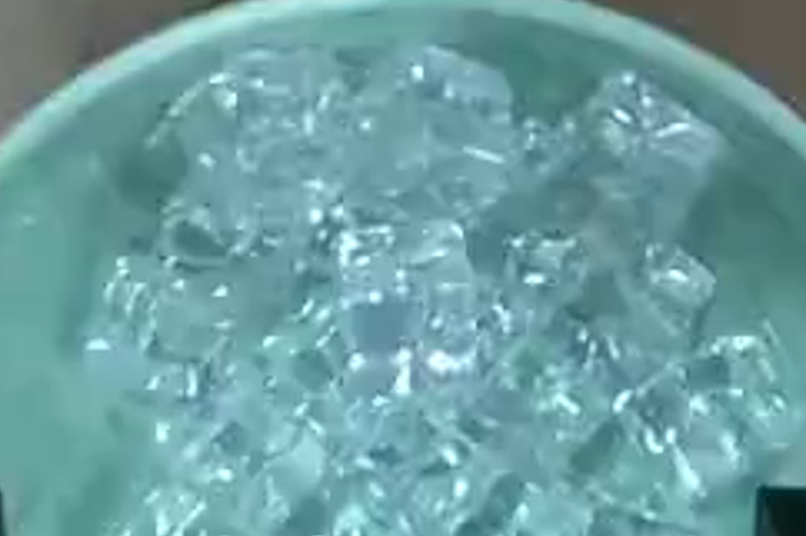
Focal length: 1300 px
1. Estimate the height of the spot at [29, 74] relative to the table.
0.000 m
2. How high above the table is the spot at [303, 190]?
0.017 m
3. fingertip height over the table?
0.055 m
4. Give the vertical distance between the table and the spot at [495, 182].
0.018 m
